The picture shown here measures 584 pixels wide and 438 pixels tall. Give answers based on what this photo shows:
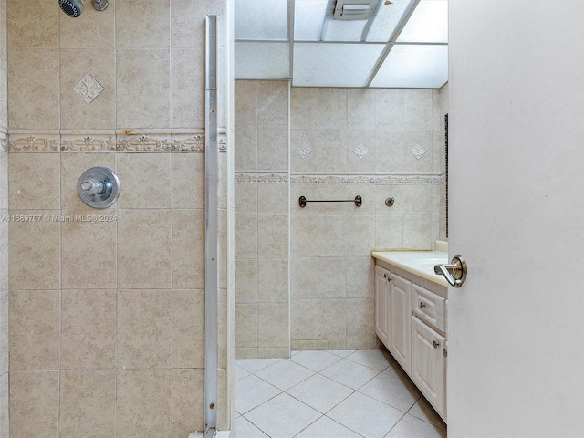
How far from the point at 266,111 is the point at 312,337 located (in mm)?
1905

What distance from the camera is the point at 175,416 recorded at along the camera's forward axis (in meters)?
1.02

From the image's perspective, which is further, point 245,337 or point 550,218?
point 245,337

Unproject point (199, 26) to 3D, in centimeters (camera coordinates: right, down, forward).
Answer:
(-34, -70, 101)

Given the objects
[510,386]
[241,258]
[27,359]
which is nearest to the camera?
[510,386]

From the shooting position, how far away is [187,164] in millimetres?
1022

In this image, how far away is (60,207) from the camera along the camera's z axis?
101 centimetres

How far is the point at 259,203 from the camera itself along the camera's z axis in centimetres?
224

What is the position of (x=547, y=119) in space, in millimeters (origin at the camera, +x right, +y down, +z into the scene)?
(429, -167, 463)

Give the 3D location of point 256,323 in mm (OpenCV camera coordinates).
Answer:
(-284, 845, 2234)

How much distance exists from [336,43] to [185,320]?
5.85ft

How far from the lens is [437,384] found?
134 cm

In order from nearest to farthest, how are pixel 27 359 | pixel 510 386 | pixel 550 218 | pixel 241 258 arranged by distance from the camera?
pixel 550 218 < pixel 510 386 < pixel 27 359 < pixel 241 258

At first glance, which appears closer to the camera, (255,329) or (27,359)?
(27,359)

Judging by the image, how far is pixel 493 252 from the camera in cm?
60

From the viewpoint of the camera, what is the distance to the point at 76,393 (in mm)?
1011

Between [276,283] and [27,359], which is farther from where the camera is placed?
[276,283]

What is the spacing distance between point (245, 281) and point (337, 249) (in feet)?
2.63

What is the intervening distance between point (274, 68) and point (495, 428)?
2.21m

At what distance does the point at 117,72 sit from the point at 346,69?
159cm

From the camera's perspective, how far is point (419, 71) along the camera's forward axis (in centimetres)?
208

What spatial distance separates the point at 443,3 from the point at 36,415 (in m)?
2.53

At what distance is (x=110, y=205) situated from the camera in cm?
101
